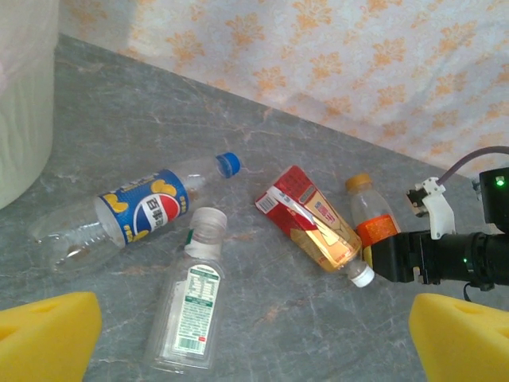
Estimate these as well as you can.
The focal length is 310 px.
Q1. Splitting the image down the middle and listing items per half, on which half's list, left or right, does the blue-labelled bottle at (x=143, y=208) appear?
a: right
b: left
A1. b

Q2. If a sideways scanning beam hits the red-labelled bottle at (x=315, y=231) after the blue-labelled bottle at (x=143, y=208), is it travelling toward the right or left?
a: left
b: right
A2. b

